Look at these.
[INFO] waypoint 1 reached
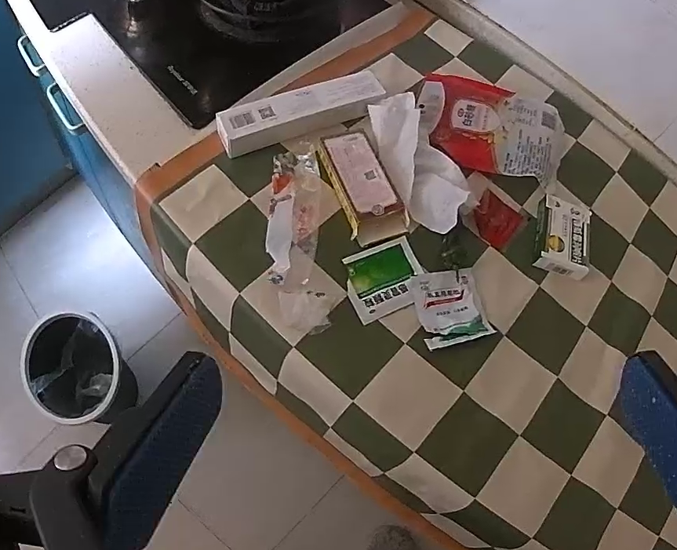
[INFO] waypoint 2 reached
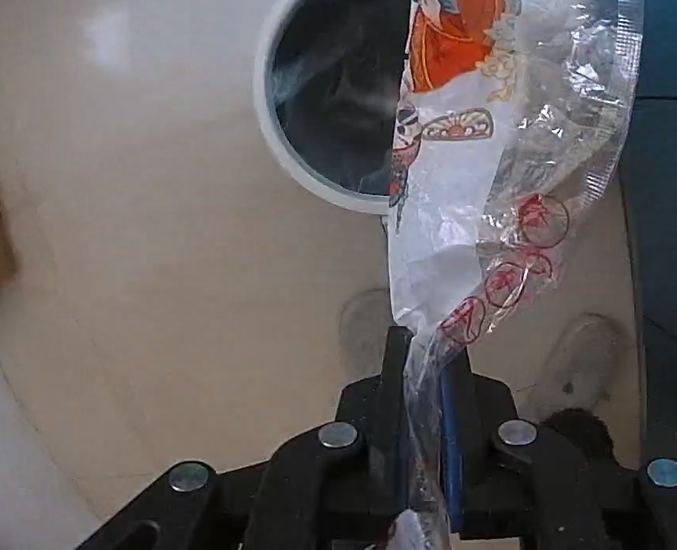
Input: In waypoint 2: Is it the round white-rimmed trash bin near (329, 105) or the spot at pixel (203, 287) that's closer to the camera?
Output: The round white-rimmed trash bin near (329, 105) is nearer.
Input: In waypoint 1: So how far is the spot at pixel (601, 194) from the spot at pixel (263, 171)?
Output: I'd say 445 mm.
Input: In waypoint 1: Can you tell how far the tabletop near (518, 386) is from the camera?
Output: 458 mm or so.
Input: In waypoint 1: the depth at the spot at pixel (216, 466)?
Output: 1099 mm, roughly.
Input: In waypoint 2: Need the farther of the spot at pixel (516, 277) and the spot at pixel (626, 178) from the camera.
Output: Looks like the spot at pixel (626, 178).
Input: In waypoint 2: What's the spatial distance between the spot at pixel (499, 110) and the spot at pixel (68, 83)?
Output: About 809 mm apart.
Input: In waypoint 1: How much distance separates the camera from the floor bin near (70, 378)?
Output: 997 mm from the camera.
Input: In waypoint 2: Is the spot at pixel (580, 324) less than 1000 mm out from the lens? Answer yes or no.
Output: Yes.
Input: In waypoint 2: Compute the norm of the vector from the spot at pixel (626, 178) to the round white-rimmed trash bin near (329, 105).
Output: About 408 mm.
